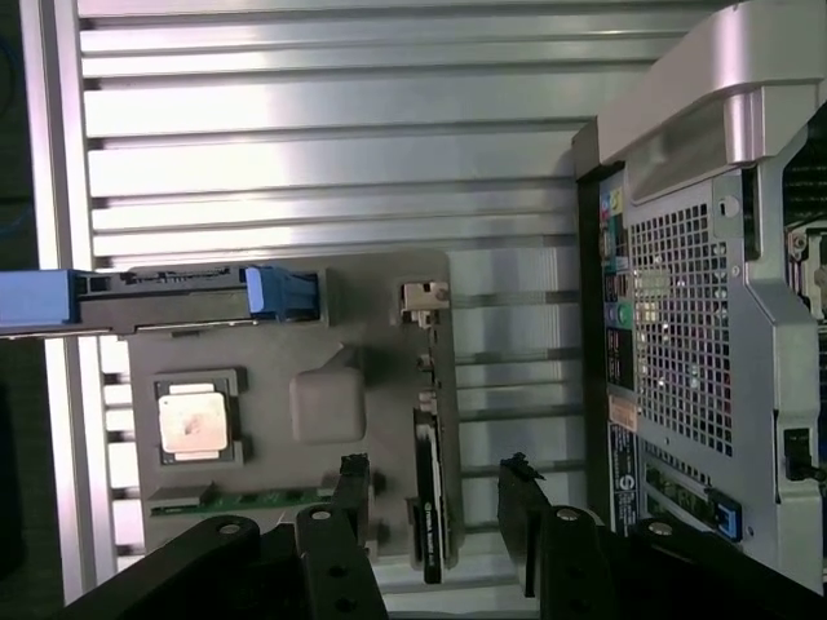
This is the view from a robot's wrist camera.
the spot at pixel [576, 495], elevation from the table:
0.0in
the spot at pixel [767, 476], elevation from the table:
6.3in
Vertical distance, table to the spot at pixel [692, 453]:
4.5in
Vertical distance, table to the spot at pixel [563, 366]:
0.0in
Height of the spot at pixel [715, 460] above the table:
5.1in
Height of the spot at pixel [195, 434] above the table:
0.9in
